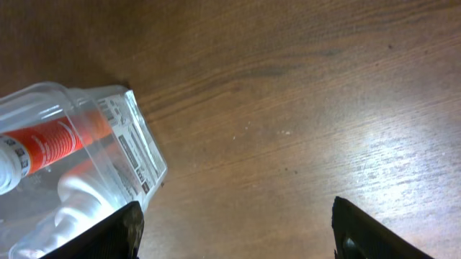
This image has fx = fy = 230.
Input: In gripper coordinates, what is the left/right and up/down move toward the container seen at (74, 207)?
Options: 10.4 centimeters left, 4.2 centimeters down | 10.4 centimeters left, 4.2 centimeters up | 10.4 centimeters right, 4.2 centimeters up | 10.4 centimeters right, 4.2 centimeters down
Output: 10.4 centimeters left, 4.2 centimeters down
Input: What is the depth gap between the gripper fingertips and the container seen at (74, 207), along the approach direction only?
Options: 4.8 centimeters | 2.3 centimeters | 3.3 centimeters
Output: 4.8 centimeters
